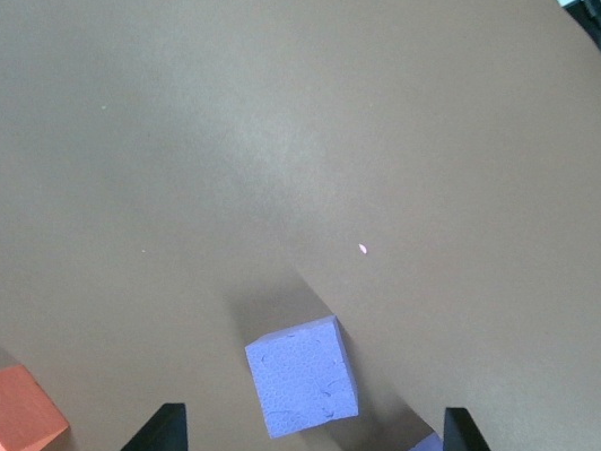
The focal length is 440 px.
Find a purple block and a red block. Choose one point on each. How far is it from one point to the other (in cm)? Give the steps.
Purple block: pixel (298, 363), depth ≈ 27.7 cm
Red block: pixel (19, 419), depth ≈ 30.7 cm
Offset across the image ≈ 20.7 cm
Depth offset = 30.7 − 27.7 = 3.0 cm
Straight-line distance = √(offset across the image² + depth offset²) = √(20.7² + 3.0²) = 20.9 cm
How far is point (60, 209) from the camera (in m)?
0.344
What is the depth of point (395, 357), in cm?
33.7
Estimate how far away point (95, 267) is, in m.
0.342
